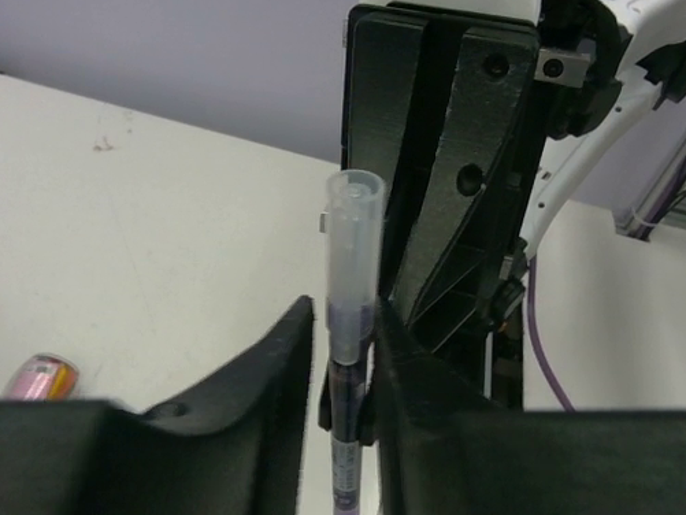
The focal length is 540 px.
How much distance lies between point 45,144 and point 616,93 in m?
0.684

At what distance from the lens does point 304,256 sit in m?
0.633

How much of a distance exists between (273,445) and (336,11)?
667mm

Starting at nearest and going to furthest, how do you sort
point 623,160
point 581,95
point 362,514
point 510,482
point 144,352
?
point 510,482 → point 581,95 → point 362,514 → point 144,352 → point 623,160

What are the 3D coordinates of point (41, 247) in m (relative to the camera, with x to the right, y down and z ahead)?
(-0.324, -0.011, 0.586)

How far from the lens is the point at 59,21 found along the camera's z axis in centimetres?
77.2

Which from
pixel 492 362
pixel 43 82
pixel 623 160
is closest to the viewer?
pixel 492 362

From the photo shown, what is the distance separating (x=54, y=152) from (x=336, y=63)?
384mm

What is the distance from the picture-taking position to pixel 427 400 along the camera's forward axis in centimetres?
8.4

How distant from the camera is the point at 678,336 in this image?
0.629 metres

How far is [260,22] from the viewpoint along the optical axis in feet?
2.303

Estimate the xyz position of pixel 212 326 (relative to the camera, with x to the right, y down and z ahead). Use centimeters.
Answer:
(-13.1, 7.0, 54.8)

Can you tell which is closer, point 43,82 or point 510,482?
point 510,482

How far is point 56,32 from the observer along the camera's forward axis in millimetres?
785

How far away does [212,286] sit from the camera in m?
0.584

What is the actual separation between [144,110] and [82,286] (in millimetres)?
385

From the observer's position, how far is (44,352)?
501mm

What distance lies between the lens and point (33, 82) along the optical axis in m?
0.798

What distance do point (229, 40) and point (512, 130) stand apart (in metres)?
0.664

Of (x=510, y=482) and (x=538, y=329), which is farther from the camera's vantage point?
(x=538, y=329)

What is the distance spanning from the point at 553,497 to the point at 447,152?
5.27 inches

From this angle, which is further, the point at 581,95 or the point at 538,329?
the point at 538,329

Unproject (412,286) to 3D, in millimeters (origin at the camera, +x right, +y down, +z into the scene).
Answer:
(20, 9, 155)
